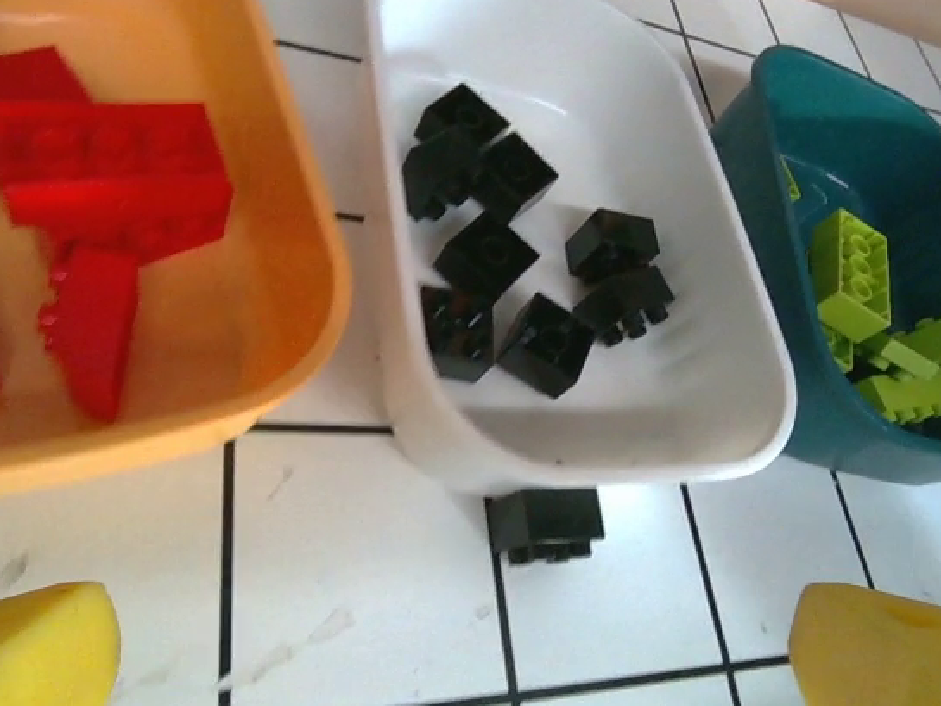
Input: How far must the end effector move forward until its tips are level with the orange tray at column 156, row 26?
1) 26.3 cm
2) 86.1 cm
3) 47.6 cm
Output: 1)
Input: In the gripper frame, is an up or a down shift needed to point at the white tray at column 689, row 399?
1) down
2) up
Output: 1)
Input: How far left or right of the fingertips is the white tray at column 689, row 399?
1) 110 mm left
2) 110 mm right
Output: 2)
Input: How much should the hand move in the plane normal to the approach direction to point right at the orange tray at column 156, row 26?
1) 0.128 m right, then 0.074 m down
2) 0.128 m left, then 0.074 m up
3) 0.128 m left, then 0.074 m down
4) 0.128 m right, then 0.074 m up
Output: 2)
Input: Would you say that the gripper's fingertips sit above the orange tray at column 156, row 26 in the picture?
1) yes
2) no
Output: 2)
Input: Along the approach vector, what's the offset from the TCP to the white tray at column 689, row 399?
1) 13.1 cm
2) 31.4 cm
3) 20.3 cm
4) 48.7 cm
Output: 3)
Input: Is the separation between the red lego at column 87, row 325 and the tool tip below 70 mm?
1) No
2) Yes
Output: 1)
